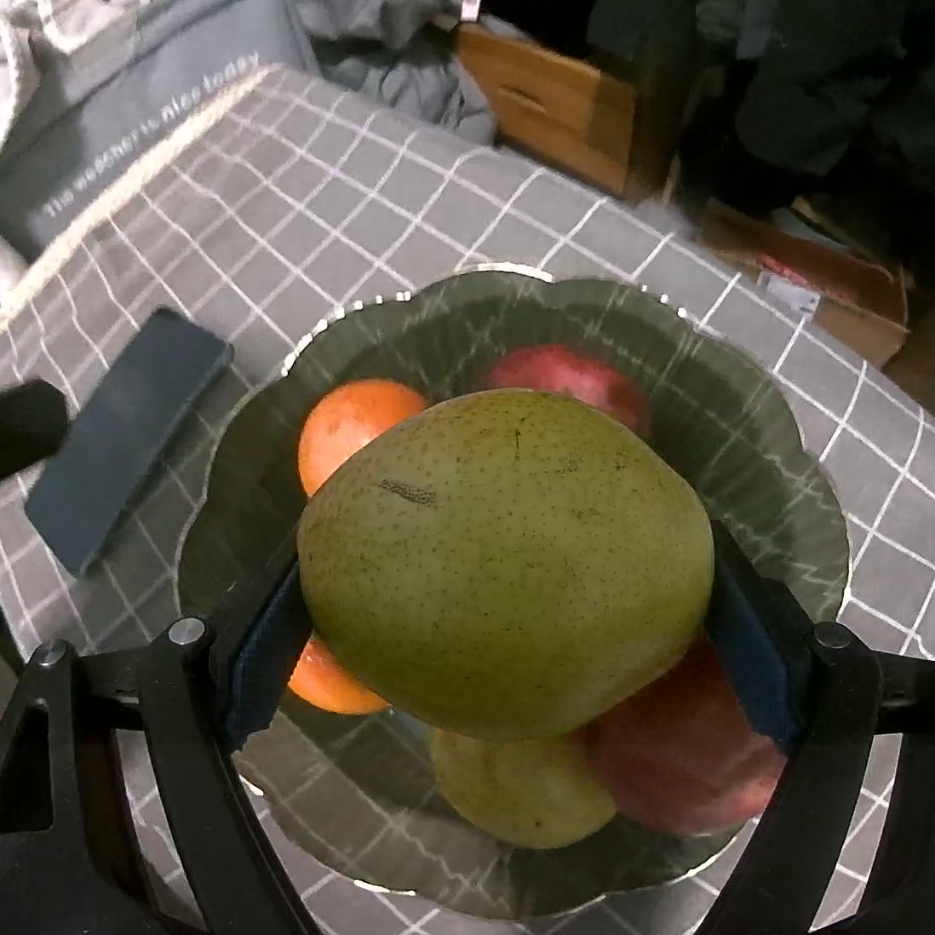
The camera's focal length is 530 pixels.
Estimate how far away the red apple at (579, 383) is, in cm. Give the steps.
Physical size ≈ 5.5 cm
Opposite edges: (501, 358), (648, 406)
Apparent size = √((648 - 501)² + (406 - 358)²) = 155 px
Depth = focal length × physical size / apparent size = 530 × 5.5 / 155 = 18.8 cm
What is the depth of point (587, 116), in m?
0.644
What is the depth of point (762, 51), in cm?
32.6
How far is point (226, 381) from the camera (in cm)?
25.8
